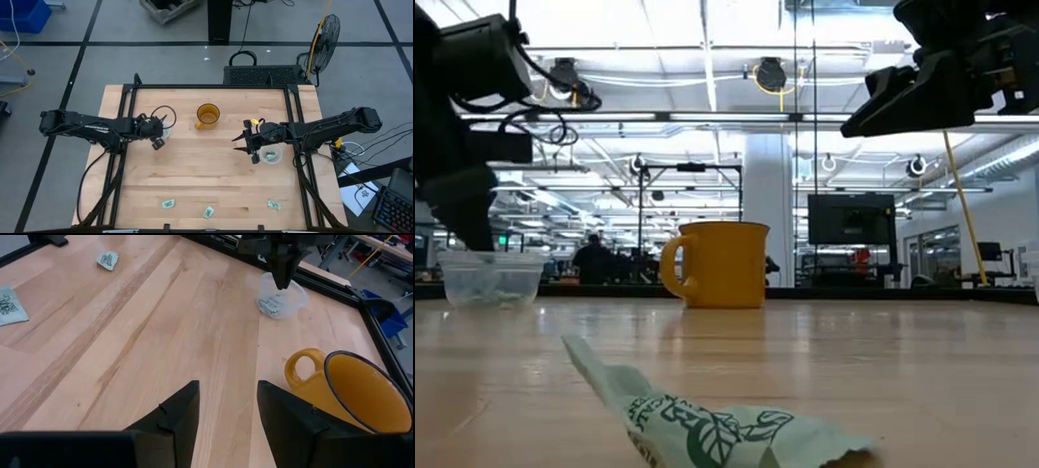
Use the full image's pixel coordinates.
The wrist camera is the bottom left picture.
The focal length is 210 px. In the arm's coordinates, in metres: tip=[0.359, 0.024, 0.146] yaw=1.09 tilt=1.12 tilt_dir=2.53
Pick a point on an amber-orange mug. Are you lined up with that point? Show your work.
Amber-orange mug: at (362, 390)
Where the gripper would land, going straight down: (178, 463)
Error right in the image: about 0.235 m
Error up in the image: about 0.096 m
Image right, in the arm's axes = (cos(yaw), sin(yaw)) = (cos(1.09), sin(1.09)) = (0.462, 0.887)
Image up, in the arm's axes = (-sin(yaw), cos(yaw)) = (-0.887, 0.462)
Move = error right * image right + error up * image up = 0.235 * (0.462, 0.887) + 0.096 * (-0.887, 0.462) = (0.023, 0.253) m
Goal = tip + move = (0.359, 0.024) + (0.023, 0.253) = (0.382, 0.277) m
Length of the move = sqrt(0.023^2 + 0.253^2) = 0.254 m
Lined up (within 0.02 m)? 0.254 >= 0.02, so no
